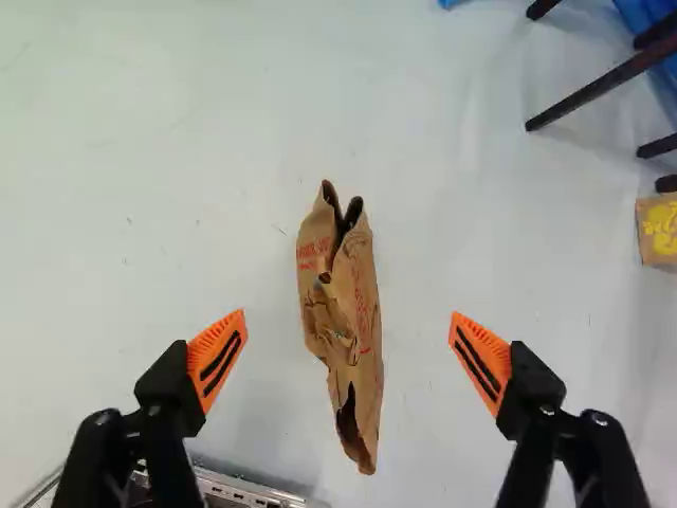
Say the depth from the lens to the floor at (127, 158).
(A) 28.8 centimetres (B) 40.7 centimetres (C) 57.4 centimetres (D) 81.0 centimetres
(C) 57.4 centimetres
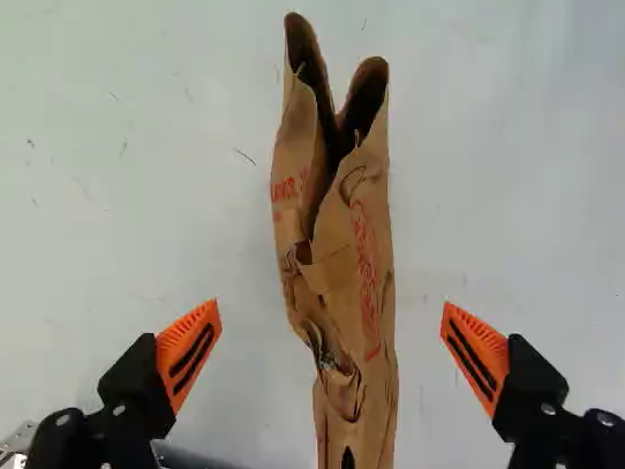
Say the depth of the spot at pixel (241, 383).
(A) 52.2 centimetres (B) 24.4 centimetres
(A) 52.2 centimetres
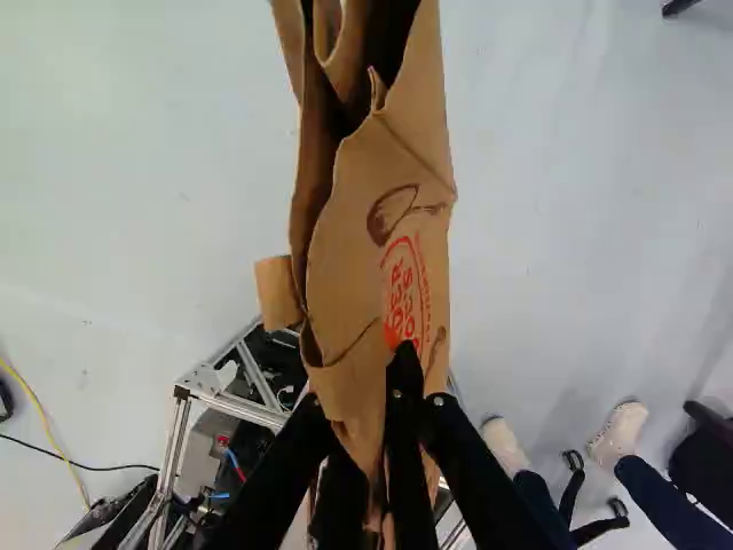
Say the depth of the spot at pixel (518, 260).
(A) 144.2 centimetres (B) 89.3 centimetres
(B) 89.3 centimetres
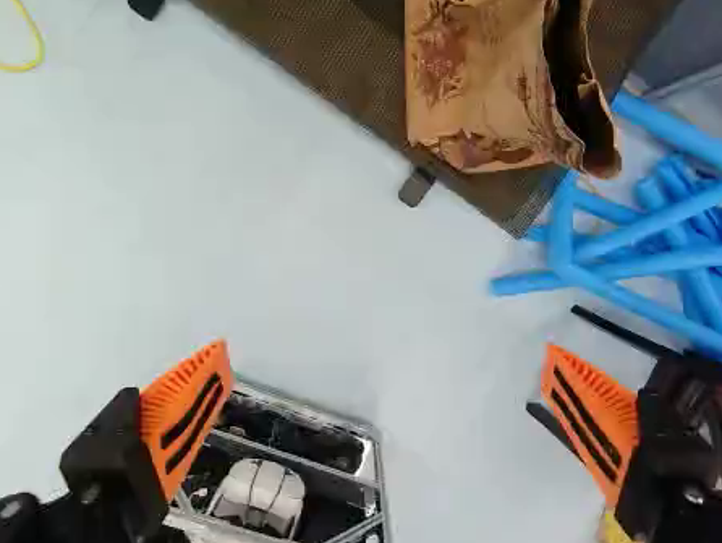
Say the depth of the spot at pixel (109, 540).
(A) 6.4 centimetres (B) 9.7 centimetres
(B) 9.7 centimetres
